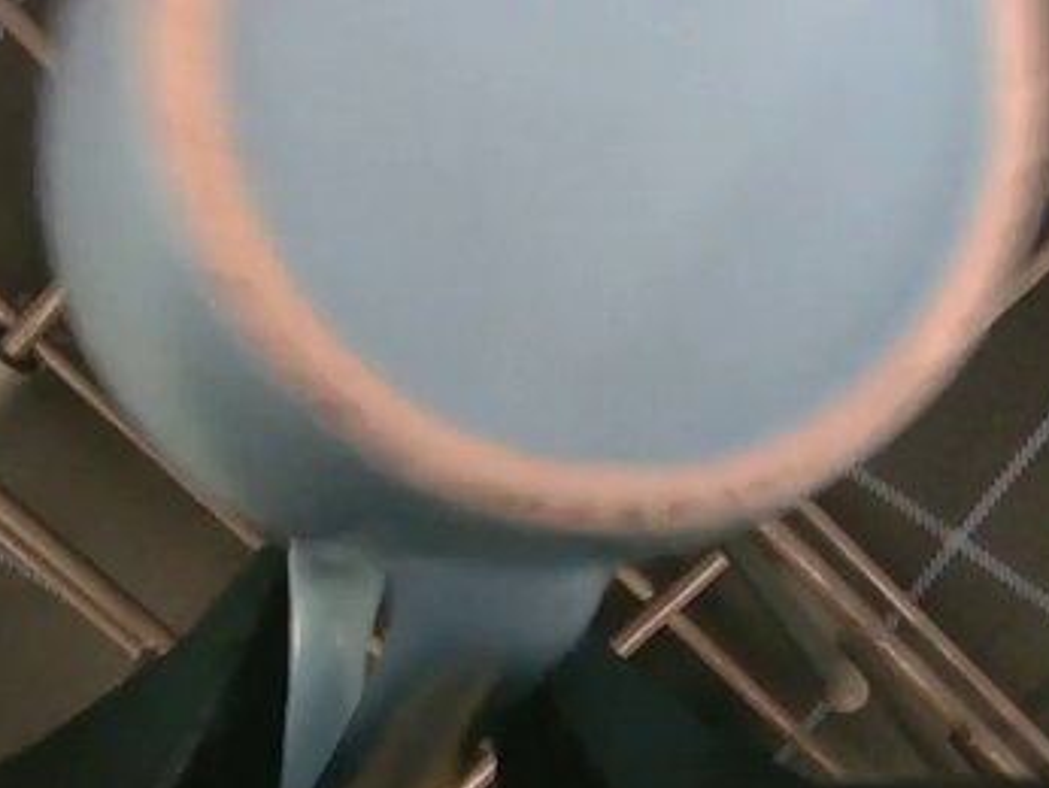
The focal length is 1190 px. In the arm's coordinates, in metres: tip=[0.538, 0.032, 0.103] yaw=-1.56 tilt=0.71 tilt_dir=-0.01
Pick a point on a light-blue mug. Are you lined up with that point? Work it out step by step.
Light-blue mug: at (553, 92)
Spot straight below the gripper: (385, 585)
Offset right in the picture ≈ 0.009 m
Offset up in the picture ≈ 0.052 m
Picture right, in the arm's axes = (cos(yaw), sin(yaw)) = (cos(-1.56), sin(-1.56)) = (0.011, -1.000)
Picture up, in the arm's axes = (-sin(yaw), cos(yaw)) = (1.000, 0.011)
Move = offset right × picture right + offset up × picture up = 0.009 × (0.011, -1.000) + 0.052 × (1.000, 0.011) = (0.052, -0.008) m
Goal = tip + move = (0.538, 0.032) + (0.052, -0.008) = (0.590, 0.024) m
Length of the move = √(0.052² + (-0.008)²) = 0.053 m
Lined up (within 0.02 m)? 0.053 ≥ 0.02, so no
